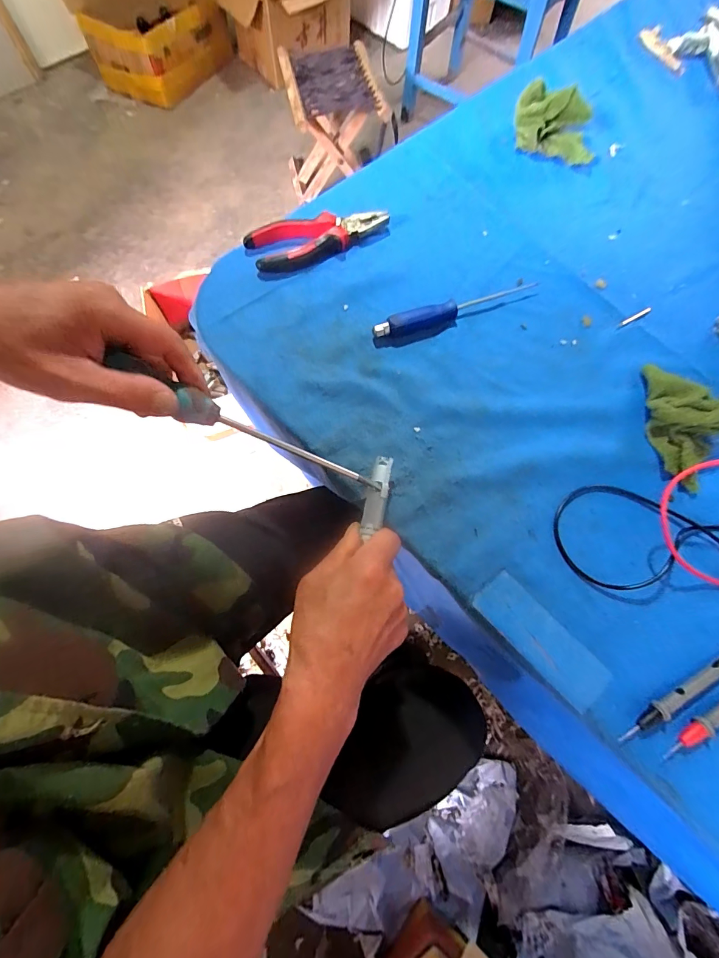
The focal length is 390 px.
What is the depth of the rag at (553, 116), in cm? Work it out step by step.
Opposite edges: (571, 85), (571, 166)
Real span across the view ≈ 10.3 cm
Apparent span = 166 − 85 = 81 px
Distance from the camera = focal length × real span ÷ apparent span = 390 × 10.3 ÷ 81 = 49.6 cm
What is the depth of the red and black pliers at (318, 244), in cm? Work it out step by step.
Opposite edges: (248, 251), (386, 212)
Real span across the view ≈ 16.2 cm
Apparent span = √((386 − 248)² + (251 − 212)²) = 143 px
Distance from the camera = focal length × real span ÷ apparent span = 390 × 16.2 ÷ 143 = 44.2 cm
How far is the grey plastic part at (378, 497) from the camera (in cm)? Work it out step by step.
Opposite edges: (382, 457), (368, 537)
Real span across the view ≈ 7.1 cm
Apparent span = √((382 − 368)² + (537 − 457)²) = 81 px
Distance from the camera = focal length × real span ÷ apparent span = 390 × 7.1 ÷ 81 = 34.2 cm
